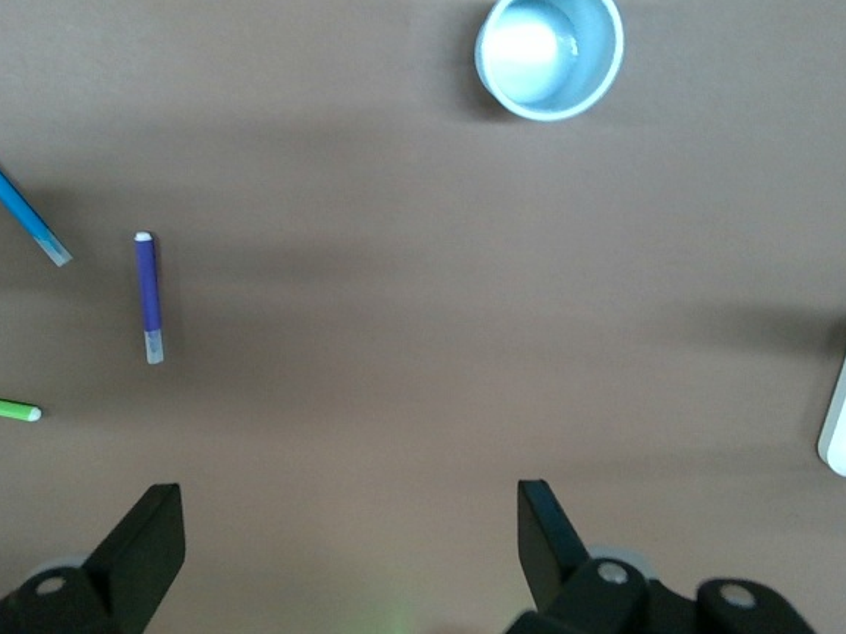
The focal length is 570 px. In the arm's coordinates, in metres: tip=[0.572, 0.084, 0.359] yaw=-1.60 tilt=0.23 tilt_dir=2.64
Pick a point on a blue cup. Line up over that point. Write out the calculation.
Blue cup: pixel (550, 43)
Where the gripper would land: (415, 222)
Gap right in the image ≈ 0.105 m
Gap up in the image ≈ 0.147 m
Image right, in the arm's axes = (cos(yaw), sin(yaw)) = (cos(-1.60), sin(-1.60)) = (-0.029, -1.000)
Image up, in the arm's axes = (-sin(yaw), cos(yaw)) = (1.000, -0.029)
Move = gap right * image right + gap up * image up = 0.105 * (-0.029, -1.000) + 0.147 * (1.000, -0.029) = (0.144, -0.109) m
Goal = tip + move = (0.572, 0.084) + (0.144, -0.109) = (0.716, -0.025) m
Length of the move = sqrt(0.144^2 + (-0.109)^2) = 0.181 m
Lined up before moving (within 0.02 m)? 0.181 >= 0.02, so no
